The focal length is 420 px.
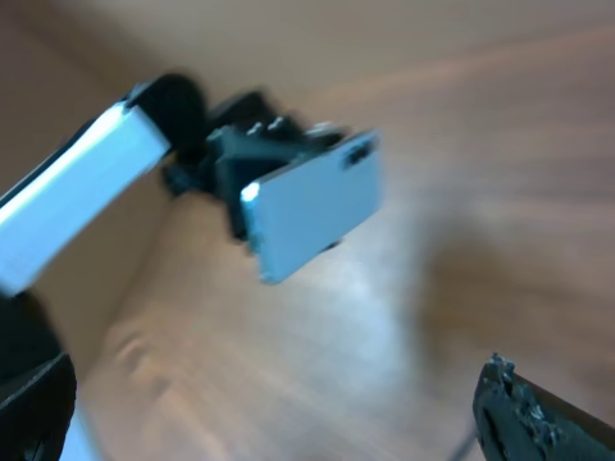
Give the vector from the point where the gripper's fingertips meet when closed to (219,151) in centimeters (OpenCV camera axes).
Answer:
(-6.4, -9.8, 23.6)

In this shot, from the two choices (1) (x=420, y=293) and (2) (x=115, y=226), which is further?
(2) (x=115, y=226)

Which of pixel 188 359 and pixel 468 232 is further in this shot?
pixel 188 359

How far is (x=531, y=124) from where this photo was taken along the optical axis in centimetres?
49.8

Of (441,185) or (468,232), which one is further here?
(441,185)

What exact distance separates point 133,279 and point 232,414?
1.671ft

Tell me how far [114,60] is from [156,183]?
0.30 metres

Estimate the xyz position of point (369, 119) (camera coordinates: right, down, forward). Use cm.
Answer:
(9.9, -18.0, 68.3)

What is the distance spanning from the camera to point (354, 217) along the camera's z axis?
34.6 centimetres

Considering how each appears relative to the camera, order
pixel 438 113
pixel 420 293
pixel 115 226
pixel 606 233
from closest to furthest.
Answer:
1. pixel 606 233
2. pixel 420 293
3. pixel 438 113
4. pixel 115 226

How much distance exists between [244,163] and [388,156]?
1.076 feet

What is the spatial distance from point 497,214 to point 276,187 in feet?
1.02

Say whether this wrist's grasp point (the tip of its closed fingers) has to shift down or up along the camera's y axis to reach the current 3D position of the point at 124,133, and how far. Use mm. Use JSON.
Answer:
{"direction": "up", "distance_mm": 119}

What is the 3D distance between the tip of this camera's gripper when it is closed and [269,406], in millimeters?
490

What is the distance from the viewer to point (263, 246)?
0.27m

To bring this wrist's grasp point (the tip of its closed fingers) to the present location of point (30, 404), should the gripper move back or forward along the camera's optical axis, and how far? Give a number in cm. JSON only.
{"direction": "back", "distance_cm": 2.1}

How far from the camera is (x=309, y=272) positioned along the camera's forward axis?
609mm

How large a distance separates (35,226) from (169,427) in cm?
45.5

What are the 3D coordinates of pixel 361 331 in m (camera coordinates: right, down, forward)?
(0.065, 0.122, 0.509)

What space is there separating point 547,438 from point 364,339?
0.44 m

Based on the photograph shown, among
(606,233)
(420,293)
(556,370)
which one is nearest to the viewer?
(556,370)

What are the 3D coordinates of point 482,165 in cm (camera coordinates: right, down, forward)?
(20.8, -7.8, 51.3)

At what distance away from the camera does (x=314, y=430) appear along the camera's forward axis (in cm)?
48.6

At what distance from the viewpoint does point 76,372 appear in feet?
2.97

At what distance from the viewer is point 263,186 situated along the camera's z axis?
0.25 metres

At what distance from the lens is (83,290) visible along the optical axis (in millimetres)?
904

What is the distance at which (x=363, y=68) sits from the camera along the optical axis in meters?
0.71
